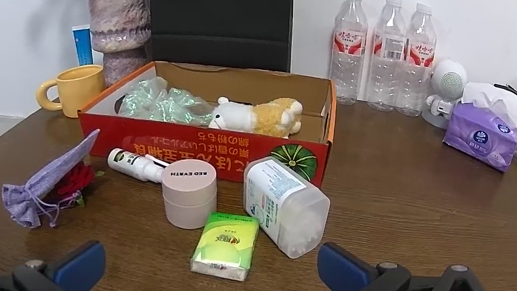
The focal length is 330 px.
**Question:** Would a stick that only spans the distance from the camera to the plush animal be long enough to touch the green packet @ column 225, row 245 from the camera?
**Answer:** yes

**Question:** Rotate the picture 90 degrees clockwise: which edge, top or bottom, is the red cardboard box @ column 169, row 142 now closer to?
**Answer:** top

**Question:** Pulling the red cardboard box @ column 169, row 142 to centre it in the picture: is the leading edge its left or right side?
**Answer:** right

